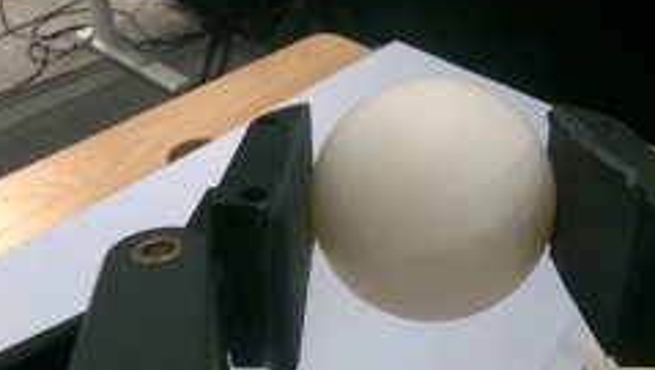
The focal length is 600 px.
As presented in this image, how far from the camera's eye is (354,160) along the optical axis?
0.344ft

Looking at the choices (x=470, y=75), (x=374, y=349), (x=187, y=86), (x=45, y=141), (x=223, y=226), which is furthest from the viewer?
(x=187, y=86)

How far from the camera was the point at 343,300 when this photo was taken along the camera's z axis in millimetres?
359

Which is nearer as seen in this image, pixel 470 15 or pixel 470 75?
pixel 470 75

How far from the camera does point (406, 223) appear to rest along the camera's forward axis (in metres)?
0.10

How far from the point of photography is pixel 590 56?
1.17 metres

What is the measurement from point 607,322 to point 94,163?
47.7cm

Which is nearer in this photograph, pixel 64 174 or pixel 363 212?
pixel 363 212

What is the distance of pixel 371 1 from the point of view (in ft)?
5.39

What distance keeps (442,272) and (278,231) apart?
0.03 m

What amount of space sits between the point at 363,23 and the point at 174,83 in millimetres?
607

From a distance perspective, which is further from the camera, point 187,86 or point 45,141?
point 187,86

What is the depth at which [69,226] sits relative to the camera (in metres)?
0.41

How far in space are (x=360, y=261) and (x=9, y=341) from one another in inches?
11.88

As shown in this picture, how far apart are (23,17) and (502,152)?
2.53 metres

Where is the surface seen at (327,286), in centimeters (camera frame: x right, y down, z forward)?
(0.1, 6.3, 36.8)

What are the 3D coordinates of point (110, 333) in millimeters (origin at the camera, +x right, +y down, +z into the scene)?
(-22, 16, 64)

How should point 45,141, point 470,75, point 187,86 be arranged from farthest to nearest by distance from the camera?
point 187,86, point 45,141, point 470,75

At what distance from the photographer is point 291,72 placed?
625 mm

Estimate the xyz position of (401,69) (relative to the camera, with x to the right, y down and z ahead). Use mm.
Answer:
(75, -114, 592)

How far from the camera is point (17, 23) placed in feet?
7.41

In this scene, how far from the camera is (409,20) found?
160.2cm

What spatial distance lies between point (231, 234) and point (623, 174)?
0.06 metres
